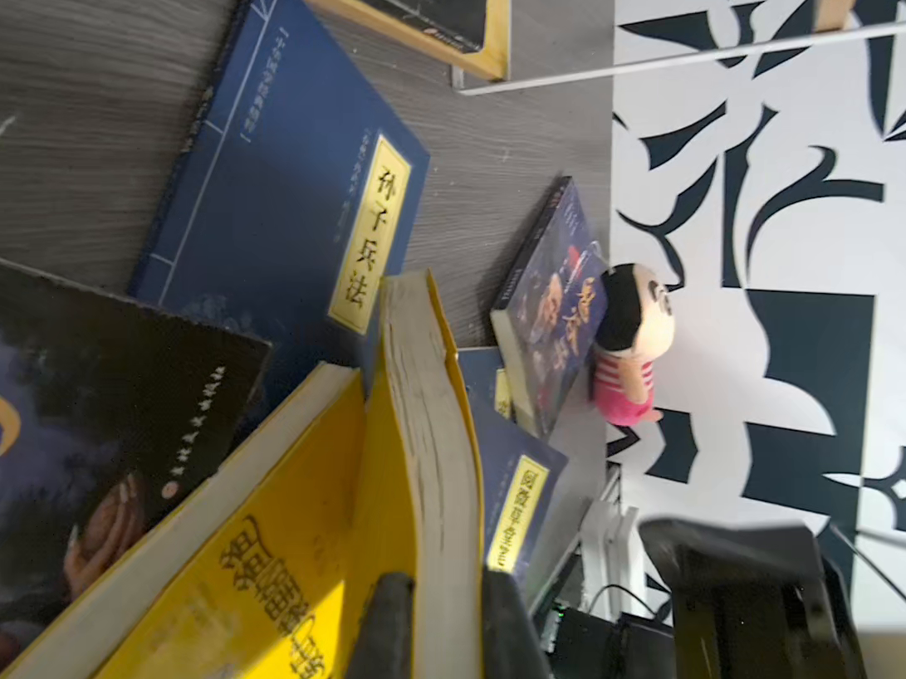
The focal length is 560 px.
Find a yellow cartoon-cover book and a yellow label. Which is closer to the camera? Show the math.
Yellow cartoon-cover book: pixel (217, 670), depth: about 18.9 cm
Yellow label: pixel (372, 234), depth: about 28.0 cm
Comparison: 18.9 < 28.0
Closer to the camera: yellow cartoon-cover book
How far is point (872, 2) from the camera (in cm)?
62.0
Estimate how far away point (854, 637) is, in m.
0.208
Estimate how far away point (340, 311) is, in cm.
26.4
